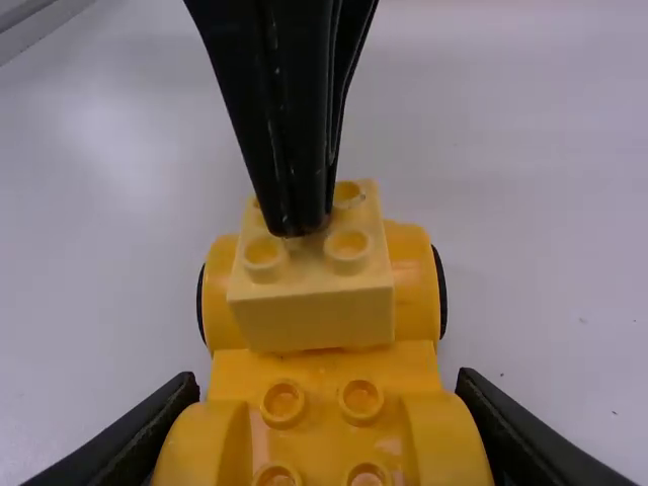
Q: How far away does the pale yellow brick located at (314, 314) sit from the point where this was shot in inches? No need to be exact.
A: The depth is 3 inches.
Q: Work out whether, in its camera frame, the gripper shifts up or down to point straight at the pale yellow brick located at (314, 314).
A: In the picture, up.
